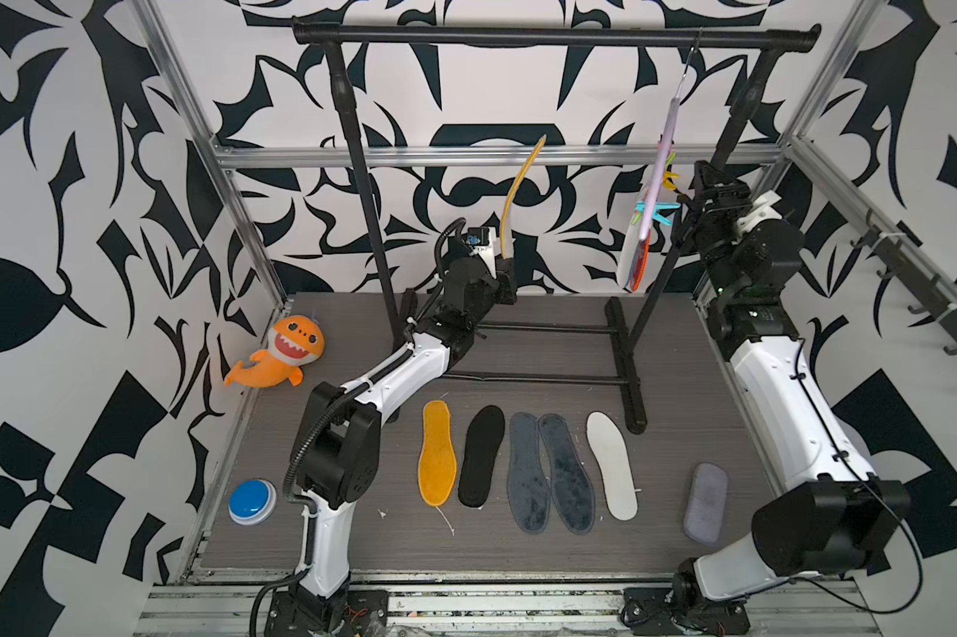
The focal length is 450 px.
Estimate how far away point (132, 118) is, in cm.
74.1
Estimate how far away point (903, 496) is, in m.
0.42
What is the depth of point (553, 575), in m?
0.81
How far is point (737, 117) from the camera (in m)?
0.64
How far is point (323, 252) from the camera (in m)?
1.17
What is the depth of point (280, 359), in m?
1.02
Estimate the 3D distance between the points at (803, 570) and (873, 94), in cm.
81.5
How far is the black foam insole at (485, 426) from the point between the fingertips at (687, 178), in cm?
60.6
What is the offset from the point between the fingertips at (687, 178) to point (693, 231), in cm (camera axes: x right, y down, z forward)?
-1.3, 9.3, -4.4
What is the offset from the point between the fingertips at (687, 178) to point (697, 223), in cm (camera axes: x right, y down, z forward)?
-1.5, 8.5, -5.8
